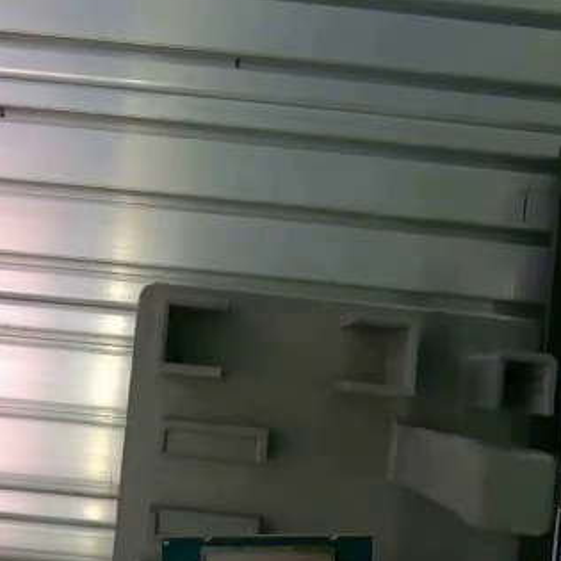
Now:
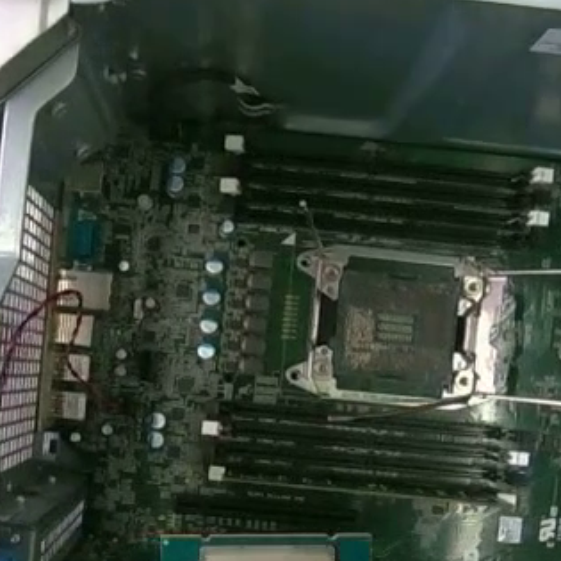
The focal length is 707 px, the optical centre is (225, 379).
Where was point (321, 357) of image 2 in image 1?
out of view
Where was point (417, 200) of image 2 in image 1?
out of view
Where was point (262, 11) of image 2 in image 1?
out of view
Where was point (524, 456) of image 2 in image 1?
out of view
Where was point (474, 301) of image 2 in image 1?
out of view
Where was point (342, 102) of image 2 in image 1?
out of view
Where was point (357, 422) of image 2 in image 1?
out of view
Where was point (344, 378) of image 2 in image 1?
out of view
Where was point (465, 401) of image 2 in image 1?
out of view
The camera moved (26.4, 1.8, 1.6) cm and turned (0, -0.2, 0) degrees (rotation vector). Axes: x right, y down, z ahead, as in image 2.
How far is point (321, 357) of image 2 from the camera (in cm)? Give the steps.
Match in image 1: out of view, so can't triangulate
Depth ~ 35.0 cm
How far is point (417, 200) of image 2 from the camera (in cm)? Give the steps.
Match in image 1: out of view, so can't triangulate
Depth ~ 35.1 cm
